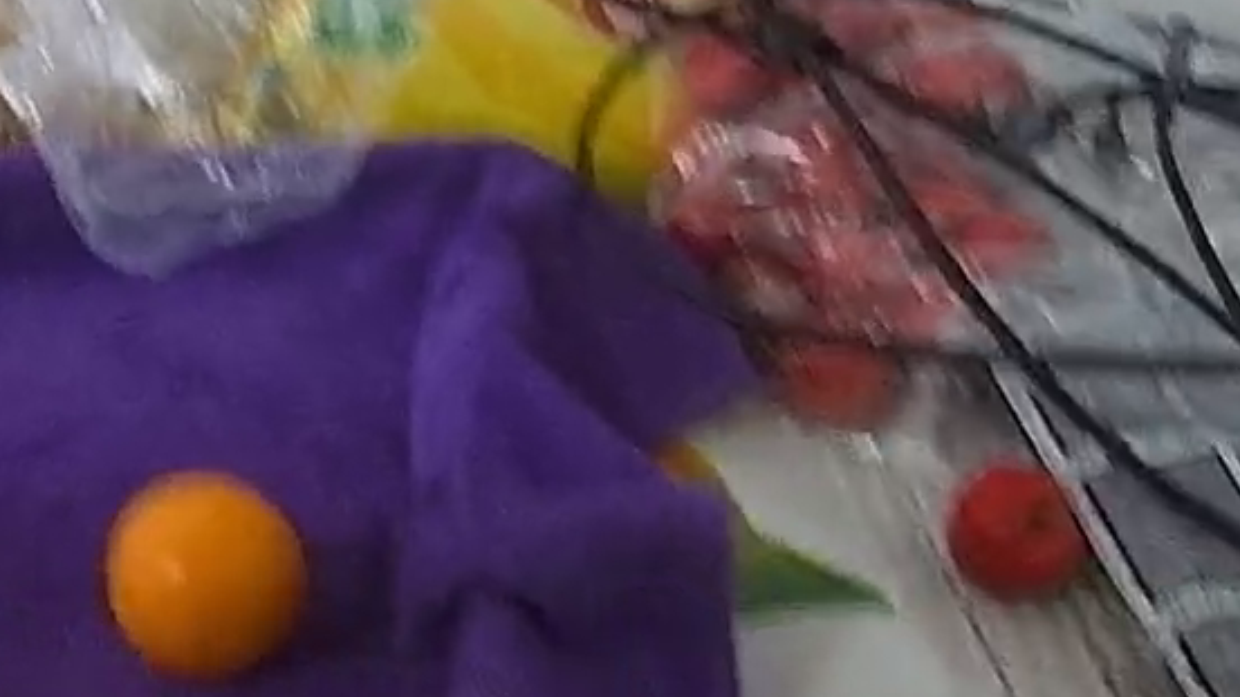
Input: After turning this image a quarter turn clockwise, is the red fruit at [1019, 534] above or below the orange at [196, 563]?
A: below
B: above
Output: A
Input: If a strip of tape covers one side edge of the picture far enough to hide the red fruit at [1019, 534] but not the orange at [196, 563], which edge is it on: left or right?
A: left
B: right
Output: B
